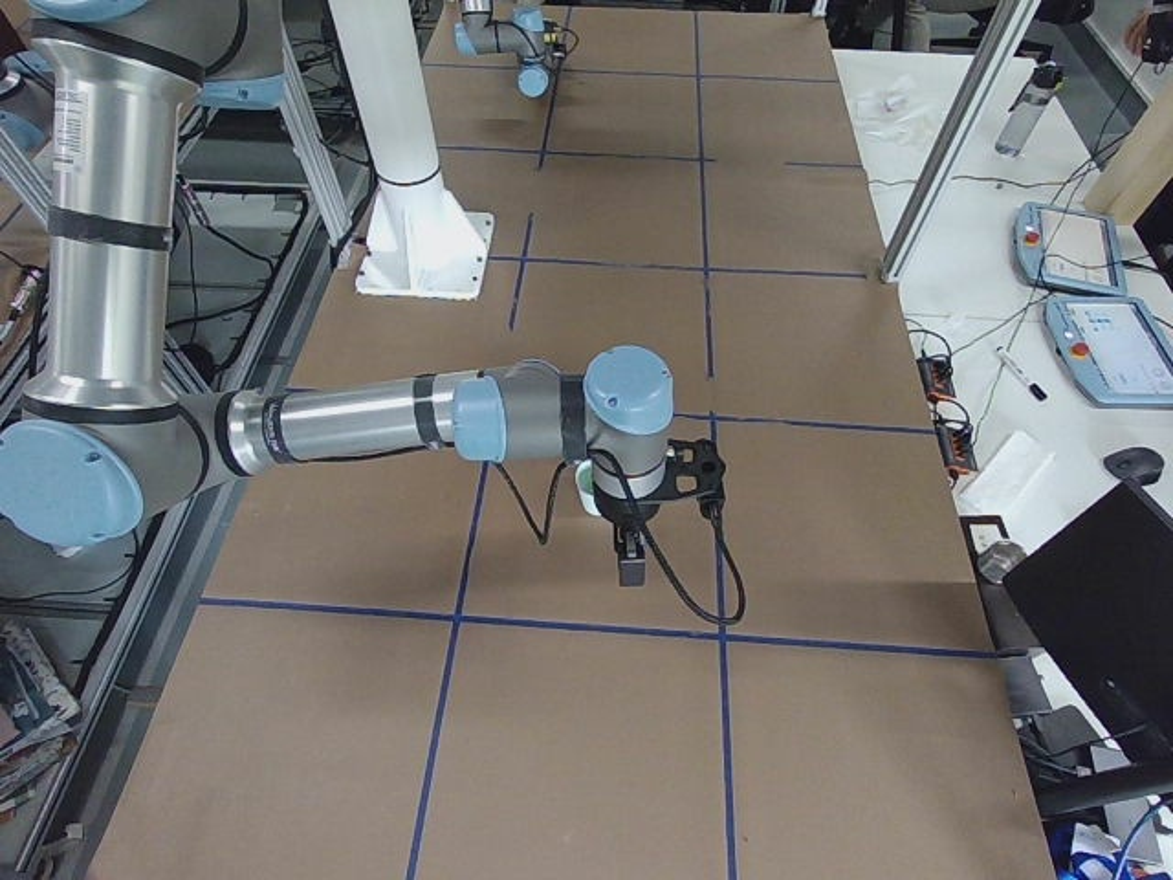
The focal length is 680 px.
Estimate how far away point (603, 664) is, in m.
0.98
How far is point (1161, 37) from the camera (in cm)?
164.9
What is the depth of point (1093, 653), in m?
0.87
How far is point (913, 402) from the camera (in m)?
1.26
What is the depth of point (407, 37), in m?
1.09
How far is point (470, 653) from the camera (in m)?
0.99
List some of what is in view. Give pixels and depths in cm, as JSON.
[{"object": "silver metal cup", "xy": [996, 560], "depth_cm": 108.3}, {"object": "black computer mouse", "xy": [1137, 462], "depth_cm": 127.2}, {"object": "black computer monitor", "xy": [1104, 587], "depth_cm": 81.6}, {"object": "grey water bottle", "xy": [1021, 121], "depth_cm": 180.0}, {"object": "clear plastic bag", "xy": [893, 114], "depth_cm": 194.8}, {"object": "aluminium frame post", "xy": [1003, 33], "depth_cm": 102.1}]
